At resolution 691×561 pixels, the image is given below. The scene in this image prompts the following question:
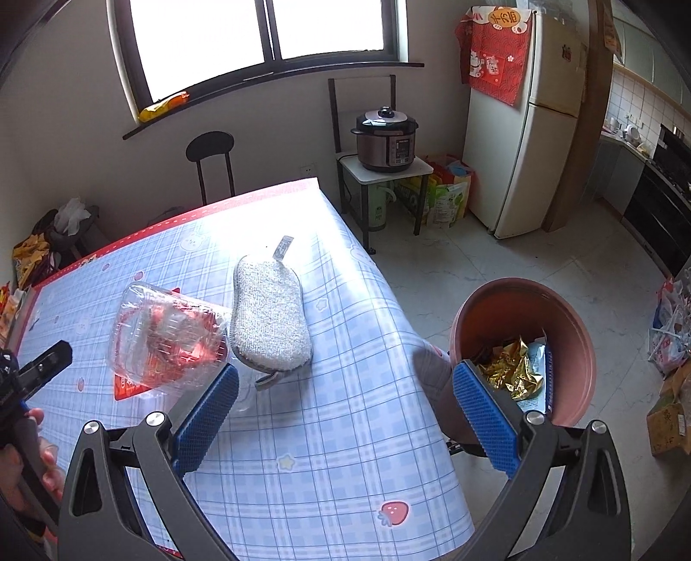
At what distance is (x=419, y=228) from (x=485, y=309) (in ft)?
3.778

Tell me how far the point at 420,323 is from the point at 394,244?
511 mm

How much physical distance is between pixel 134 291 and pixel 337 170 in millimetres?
1408

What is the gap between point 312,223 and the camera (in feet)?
1.443

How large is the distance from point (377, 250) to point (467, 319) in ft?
3.630

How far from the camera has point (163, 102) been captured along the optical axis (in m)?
0.796

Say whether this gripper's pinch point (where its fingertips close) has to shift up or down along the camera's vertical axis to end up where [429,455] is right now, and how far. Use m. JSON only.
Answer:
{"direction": "down", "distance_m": 0.108}

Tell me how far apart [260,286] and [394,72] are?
1.417 meters

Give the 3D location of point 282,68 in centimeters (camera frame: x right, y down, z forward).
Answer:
(-31.3, -111.2, 98.2)

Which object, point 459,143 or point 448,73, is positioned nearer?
point 448,73

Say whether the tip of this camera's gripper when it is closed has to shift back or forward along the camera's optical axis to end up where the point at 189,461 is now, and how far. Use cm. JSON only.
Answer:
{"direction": "back", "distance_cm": 6.9}

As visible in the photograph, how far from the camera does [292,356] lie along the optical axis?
0.264 m

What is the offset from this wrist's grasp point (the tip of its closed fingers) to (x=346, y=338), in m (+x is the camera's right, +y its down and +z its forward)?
(0.002, 0.019, 0.157)

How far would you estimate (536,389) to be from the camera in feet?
1.008

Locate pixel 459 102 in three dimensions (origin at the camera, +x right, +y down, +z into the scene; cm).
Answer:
(72.0, -115.3, 124.2)

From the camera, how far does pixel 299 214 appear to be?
469mm

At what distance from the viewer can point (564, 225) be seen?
1.486m

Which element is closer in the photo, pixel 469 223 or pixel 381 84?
pixel 381 84

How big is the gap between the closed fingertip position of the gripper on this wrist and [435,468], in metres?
0.150

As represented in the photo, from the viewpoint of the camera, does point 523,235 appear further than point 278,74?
Yes

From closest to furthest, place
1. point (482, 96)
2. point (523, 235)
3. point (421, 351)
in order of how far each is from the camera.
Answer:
point (421, 351) → point (482, 96) → point (523, 235)

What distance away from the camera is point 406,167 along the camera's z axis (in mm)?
1124

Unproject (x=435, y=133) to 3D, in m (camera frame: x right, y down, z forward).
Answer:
(0.580, -0.966, 1.404)

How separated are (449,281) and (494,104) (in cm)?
99.7

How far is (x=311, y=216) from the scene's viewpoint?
45.4cm

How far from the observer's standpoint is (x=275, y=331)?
27.0 cm

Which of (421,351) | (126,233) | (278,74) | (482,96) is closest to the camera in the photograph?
(421,351)
